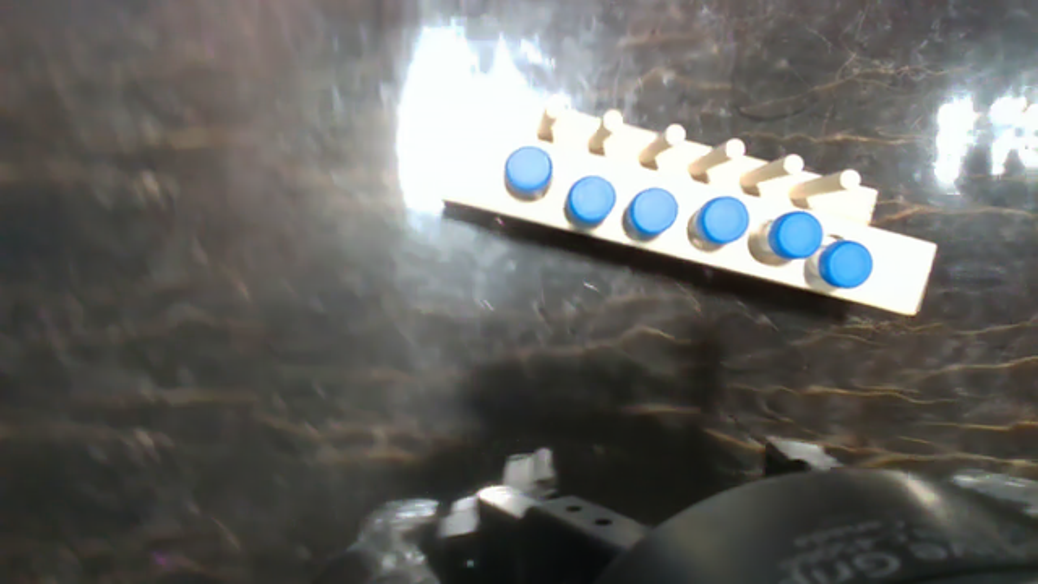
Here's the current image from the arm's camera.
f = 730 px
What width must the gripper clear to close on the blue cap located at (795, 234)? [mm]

21mm

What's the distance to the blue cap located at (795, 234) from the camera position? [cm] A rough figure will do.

31cm

